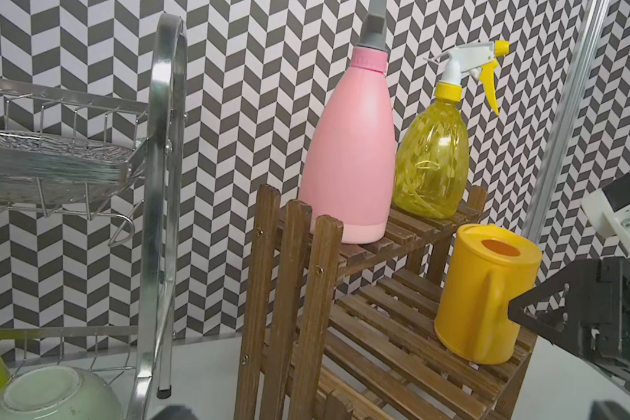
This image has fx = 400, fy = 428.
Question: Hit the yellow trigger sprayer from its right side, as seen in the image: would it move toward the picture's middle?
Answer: yes

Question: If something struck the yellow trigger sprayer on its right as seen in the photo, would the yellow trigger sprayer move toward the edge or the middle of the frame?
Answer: the middle

